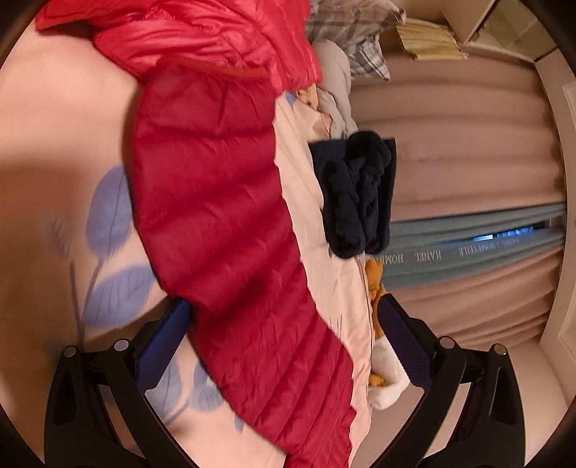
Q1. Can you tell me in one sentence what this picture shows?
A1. A close-up, tilted view of a dark red piece of fabric lying on a pale cloth with a leaf pattern, with black gripper fingers at the bottom and folded fabrics in the background.

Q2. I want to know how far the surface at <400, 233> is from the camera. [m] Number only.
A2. 1.253

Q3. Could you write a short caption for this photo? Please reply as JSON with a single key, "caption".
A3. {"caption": "Dark red fabric on a leaf-patterned cloth, seen between black gripper fingers"}

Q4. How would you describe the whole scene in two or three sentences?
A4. Red fabric is spread across a pale surface printed with bluish-grey leaves, and black gripper fingers reach in from the bottom edge. Further back there are more pieces of cloth, including a dark bundle and a checked piece. The view is tilted, and large beige and grey-blue shapes fill the right side.

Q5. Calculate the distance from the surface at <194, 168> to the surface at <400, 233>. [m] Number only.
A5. 1.378

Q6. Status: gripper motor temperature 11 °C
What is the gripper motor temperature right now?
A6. 11 °C

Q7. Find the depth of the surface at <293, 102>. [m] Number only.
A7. 0.387

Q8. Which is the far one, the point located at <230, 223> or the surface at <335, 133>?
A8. surface at <335, 133>

